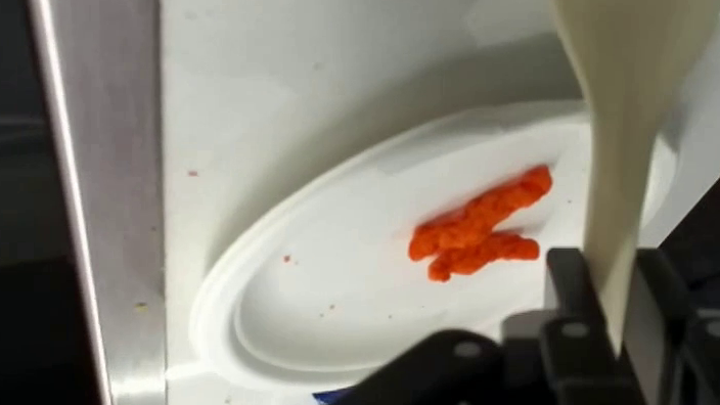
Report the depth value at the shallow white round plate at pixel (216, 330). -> Approximately 19.6 centimetres
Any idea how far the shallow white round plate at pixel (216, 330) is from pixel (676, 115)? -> Approximately 14.4 centimetres
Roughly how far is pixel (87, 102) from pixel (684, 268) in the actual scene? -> Approximately 164.8 centimetres
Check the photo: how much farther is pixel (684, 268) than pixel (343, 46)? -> Approximately 143.9 centimetres
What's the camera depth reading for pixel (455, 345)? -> Approximately 11.9 centimetres
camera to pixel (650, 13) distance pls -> Approximately 13.5 centimetres
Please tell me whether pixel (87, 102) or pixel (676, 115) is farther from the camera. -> Pixel (676, 115)
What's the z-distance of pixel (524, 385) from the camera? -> Approximately 11.8 centimetres
